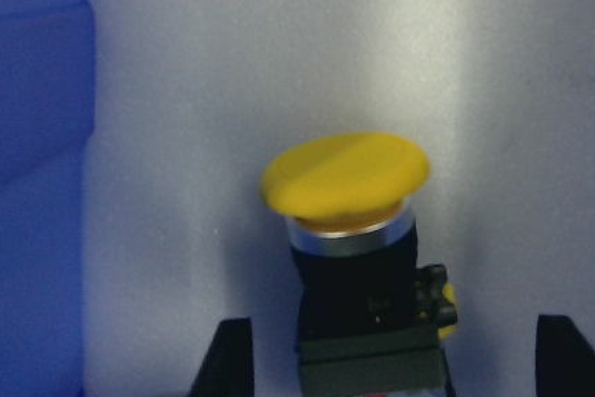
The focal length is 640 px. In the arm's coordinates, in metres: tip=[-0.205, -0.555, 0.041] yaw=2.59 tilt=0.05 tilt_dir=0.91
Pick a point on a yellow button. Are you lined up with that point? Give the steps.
Yellow button: at (340, 178)
Going straight down, the gripper lands at: (392, 346)
Gap right in the image ≈ -0.012 m
Gap up in the image ≈ 0.046 m
Image right, in the arm's axes = (cos(yaw), sin(yaw)) = (cos(2.59), sin(2.59)) = (-0.852, 0.524)
Image up, in the arm's axes = (-sin(yaw), cos(yaw)) = (-0.524, -0.852)
Move = gap right × image right + gap up × image up = -0.012 × (-0.852, 0.524) + 0.046 × (-0.524, -0.852) = (-0.014, -0.045) m
Target = tip + move = (-0.205, -0.555) + (-0.014, -0.045) = (-0.219, -0.600) m
Distance to move = √((-0.014)² + (-0.045)²) = 0.047 m
Lined up (within 0.02 m)? 0.047 ≥ 0.02, so no
